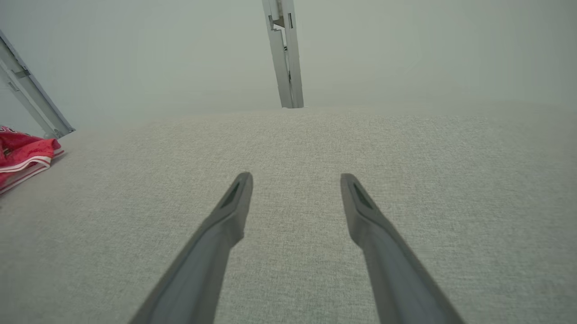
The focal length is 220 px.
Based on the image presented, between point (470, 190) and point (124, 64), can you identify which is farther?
point (124, 64)

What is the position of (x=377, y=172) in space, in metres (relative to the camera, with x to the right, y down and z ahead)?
(0.096, 0.012, 0.240)

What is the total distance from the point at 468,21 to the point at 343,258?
66.4cm

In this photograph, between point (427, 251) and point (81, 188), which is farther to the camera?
point (81, 188)

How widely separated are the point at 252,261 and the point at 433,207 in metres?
0.166

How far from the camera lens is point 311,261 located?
175 millimetres

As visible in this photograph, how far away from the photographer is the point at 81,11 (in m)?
0.641

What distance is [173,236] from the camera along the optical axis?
0.213m

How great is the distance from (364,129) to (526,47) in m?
0.582

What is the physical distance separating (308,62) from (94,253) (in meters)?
0.619

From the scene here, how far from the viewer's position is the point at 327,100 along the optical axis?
0.692 metres

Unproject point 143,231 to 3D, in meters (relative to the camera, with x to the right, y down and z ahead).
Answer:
(-0.147, 0.071, 0.223)

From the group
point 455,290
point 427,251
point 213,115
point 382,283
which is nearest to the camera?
point 382,283

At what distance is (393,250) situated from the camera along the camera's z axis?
7.1 cm

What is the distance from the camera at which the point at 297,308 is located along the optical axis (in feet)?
0.502

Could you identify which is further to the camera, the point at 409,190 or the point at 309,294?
the point at 409,190

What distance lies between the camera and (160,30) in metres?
0.645

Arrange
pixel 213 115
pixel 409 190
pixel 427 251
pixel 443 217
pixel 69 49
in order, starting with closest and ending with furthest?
pixel 427 251, pixel 443 217, pixel 409 190, pixel 213 115, pixel 69 49

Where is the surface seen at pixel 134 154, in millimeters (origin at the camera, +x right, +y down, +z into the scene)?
(-243, -11, 348)

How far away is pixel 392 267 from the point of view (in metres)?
0.067

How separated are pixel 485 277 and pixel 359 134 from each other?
19.9 centimetres

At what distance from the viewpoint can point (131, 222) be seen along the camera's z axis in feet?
0.769

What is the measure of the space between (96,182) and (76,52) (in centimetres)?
73.3
